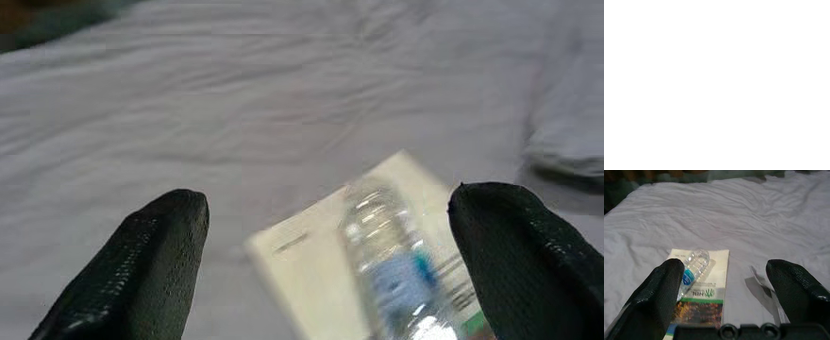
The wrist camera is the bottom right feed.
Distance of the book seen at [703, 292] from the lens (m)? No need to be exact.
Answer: 0.36 metres.
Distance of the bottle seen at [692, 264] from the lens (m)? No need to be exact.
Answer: 0.42 metres.
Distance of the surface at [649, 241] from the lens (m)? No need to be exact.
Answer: 0.54 metres.
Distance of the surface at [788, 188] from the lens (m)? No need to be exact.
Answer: 0.78 metres.
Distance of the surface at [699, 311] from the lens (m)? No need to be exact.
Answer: 0.32 metres.
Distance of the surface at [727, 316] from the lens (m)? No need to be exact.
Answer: 0.31 metres.
